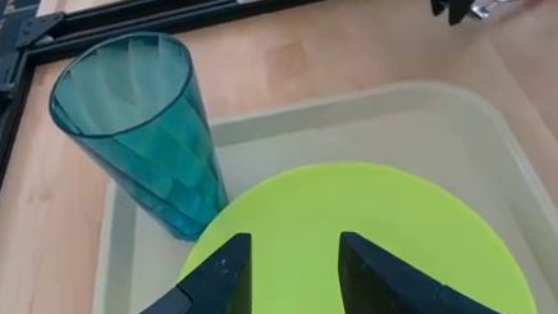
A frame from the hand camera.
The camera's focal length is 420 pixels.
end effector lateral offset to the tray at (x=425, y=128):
Right by 140 mm
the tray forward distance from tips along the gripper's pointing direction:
275 mm
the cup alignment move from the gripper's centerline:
Left by 105 mm, up by 8 mm
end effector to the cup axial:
198 mm
